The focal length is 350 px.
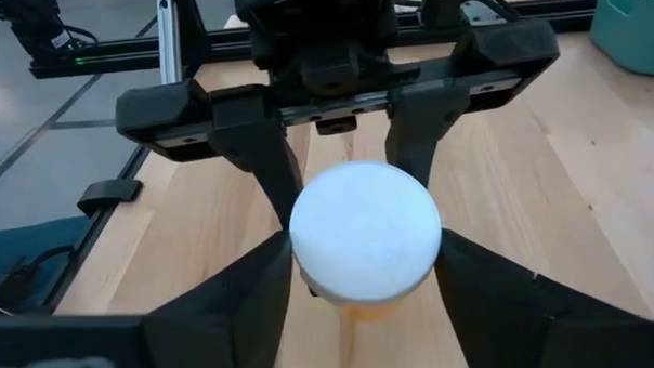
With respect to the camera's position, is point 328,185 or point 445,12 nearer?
point 328,185

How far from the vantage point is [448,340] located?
8.69 inches

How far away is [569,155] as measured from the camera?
12.48 inches

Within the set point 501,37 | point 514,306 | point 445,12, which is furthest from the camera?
point 445,12

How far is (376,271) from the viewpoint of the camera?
0.095 meters

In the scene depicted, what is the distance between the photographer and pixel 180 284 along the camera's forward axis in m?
0.271

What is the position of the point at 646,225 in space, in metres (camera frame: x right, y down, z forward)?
(0.239, 0.031, 0.259)

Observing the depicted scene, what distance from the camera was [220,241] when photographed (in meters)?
0.295

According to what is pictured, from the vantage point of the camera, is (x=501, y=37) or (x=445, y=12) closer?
(x=501, y=37)

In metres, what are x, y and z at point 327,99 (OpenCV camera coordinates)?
(0.000, -0.038, 0.157)

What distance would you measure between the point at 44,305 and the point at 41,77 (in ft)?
1.481

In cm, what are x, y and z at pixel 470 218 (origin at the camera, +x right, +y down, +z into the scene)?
(11.6, 2.8, 28.2)

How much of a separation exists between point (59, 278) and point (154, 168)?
13.4cm

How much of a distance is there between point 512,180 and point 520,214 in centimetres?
3.9

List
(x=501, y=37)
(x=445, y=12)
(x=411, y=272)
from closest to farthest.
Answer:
(x=411, y=272) < (x=501, y=37) < (x=445, y=12)

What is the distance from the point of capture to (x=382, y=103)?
157mm

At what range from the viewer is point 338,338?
22.9 cm

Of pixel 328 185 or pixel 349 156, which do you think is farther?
pixel 349 156

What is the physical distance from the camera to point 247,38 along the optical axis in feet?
1.764

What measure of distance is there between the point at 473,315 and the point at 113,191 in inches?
14.15

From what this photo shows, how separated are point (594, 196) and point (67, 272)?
0.441m

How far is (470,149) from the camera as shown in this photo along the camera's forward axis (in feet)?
1.104
